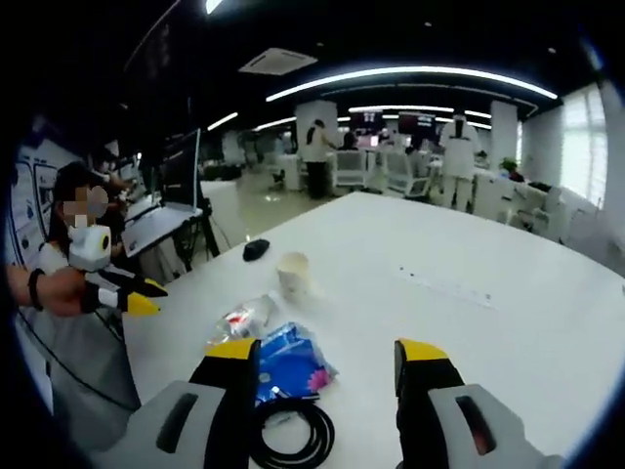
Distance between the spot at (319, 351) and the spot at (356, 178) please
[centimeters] 291.9 cm.
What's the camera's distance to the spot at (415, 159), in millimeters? 2689 mm.
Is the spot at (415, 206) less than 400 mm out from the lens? No.
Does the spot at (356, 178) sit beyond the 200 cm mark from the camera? Yes.
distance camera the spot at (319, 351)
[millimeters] 248 mm.
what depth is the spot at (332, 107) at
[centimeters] 437.0 cm.
